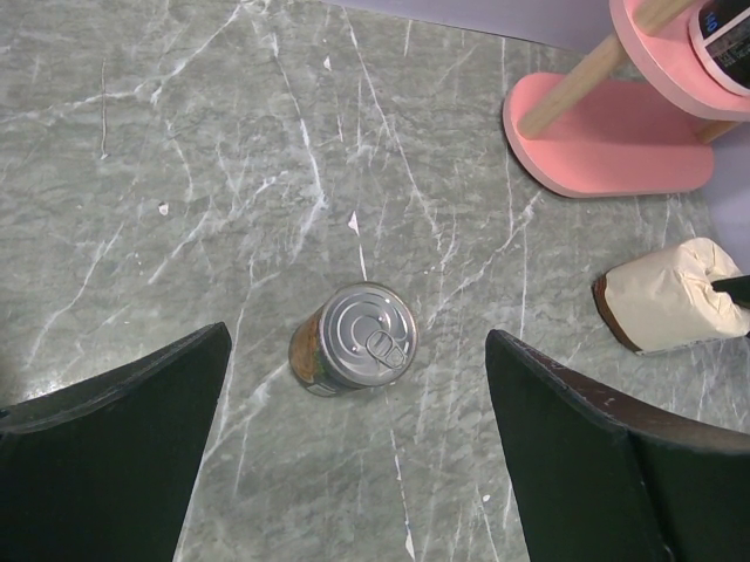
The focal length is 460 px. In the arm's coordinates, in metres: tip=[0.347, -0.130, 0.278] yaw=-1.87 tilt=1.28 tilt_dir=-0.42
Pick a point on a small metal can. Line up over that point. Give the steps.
Small metal can: pixel (358, 342)
Spot straight below the gripper: (247, 411)
Offset right in the image ≈ 0.056 m
Offset up in the image ≈ 0.039 m
Image right, in the arm's axes = (cos(yaw), sin(yaw)) = (cos(-1.87), sin(-1.87)) = (-0.295, -0.956)
Image up, in the arm's axes = (-sin(yaw), cos(yaw)) = (0.956, -0.295)
Move = offset right × image right + offset up × image up = 0.056 × (-0.295, -0.956) + 0.039 × (0.956, -0.295) = (0.021, -0.065) m
New position = tip + move = (0.347, -0.130) + (0.021, -0.065) = (0.368, -0.195) m
Length of the move = √(0.021² + (-0.065)²) = 0.068 m
Lined up already (within 0.02 m)? 0.068 ≥ 0.02, so no
